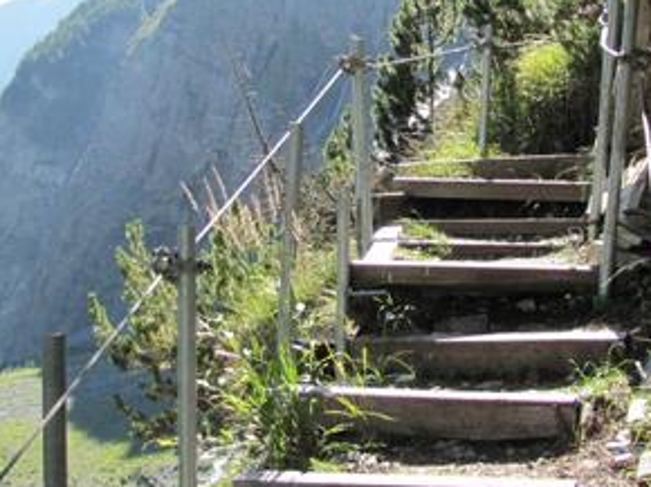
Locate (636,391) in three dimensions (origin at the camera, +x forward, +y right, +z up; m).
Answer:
(4.49, 1.28, -0.61)

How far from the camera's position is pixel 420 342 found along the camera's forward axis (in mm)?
5314

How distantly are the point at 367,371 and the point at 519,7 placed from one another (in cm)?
726

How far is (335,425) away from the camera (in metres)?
4.74

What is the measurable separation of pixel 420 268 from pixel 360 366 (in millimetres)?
743

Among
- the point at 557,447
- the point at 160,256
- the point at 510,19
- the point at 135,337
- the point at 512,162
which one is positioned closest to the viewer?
the point at 160,256

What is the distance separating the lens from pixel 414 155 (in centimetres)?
1133

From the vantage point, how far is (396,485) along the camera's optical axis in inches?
161

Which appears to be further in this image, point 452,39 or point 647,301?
point 452,39

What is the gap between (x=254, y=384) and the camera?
4800 millimetres

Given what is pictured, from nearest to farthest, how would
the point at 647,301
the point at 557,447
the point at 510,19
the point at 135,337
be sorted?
the point at 557,447, the point at 647,301, the point at 135,337, the point at 510,19

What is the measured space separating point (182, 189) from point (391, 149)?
21.1ft

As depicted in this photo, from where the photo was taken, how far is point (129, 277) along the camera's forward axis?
747cm

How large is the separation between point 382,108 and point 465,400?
8.27 m

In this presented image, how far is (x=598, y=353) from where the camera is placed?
5014 mm

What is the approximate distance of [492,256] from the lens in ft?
21.8

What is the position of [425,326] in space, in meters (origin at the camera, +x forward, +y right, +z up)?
(5.78, 0.53, -0.44)

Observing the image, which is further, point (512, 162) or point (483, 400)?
point (512, 162)

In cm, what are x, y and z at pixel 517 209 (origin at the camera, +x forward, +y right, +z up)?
(763, 134, 24)

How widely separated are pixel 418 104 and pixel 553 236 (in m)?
5.88

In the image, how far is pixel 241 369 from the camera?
5.32 meters

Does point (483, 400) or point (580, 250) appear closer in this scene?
point (483, 400)

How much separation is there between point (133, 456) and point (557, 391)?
249 feet
